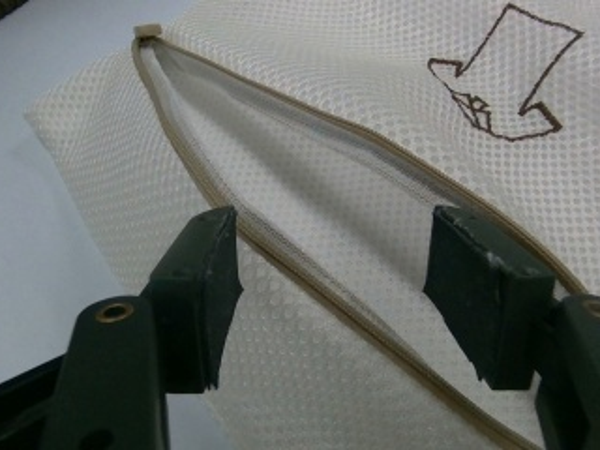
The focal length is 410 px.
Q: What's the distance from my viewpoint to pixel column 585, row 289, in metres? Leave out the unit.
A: 0.135
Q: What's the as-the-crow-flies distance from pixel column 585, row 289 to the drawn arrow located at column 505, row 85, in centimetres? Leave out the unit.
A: 9.0
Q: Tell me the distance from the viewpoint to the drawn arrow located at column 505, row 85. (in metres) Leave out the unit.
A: 0.172
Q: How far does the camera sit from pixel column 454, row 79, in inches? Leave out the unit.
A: 7.0
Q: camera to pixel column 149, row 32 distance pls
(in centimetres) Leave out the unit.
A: 17.7
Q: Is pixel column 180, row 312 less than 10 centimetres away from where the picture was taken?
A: yep
